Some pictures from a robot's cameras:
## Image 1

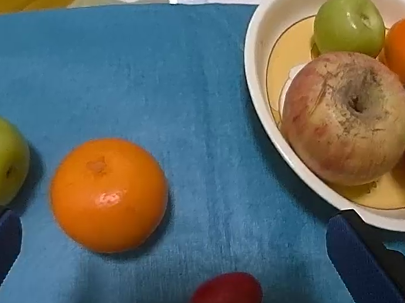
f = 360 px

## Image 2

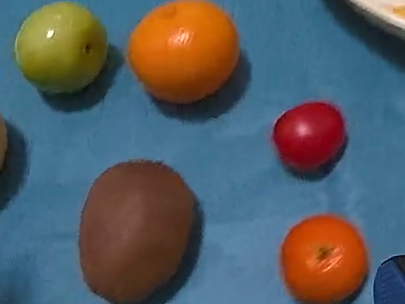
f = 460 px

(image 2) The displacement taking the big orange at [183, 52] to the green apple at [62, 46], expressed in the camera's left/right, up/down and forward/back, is 7 centimetres to the left, 1 centimetre up and 2 centimetres forward.
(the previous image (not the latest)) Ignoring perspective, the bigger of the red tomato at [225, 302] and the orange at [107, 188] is the orange.
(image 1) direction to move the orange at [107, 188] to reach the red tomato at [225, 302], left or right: right
